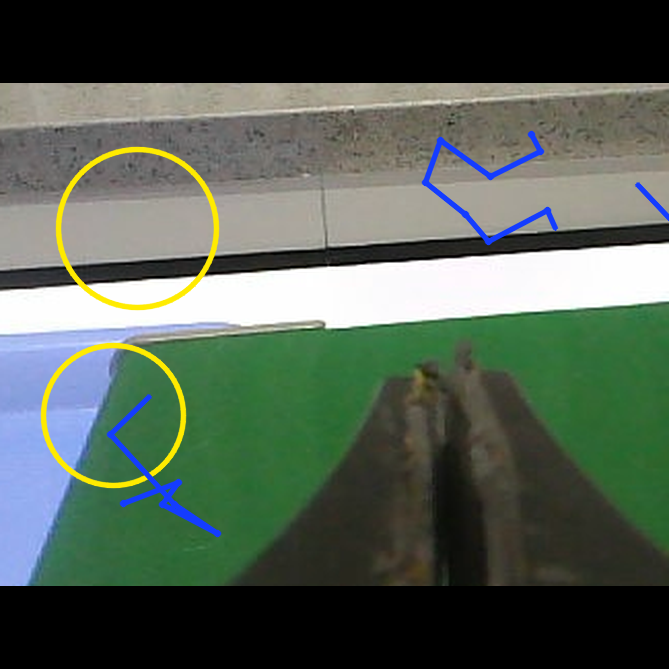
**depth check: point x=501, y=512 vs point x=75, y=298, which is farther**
point x=75, y=298

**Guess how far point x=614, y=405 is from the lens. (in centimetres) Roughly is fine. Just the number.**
33

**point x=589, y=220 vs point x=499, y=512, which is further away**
point x=589, y=220

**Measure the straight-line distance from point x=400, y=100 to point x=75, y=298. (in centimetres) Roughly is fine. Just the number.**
20

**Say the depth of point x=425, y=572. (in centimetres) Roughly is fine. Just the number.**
7

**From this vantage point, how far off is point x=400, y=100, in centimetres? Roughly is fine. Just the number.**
53

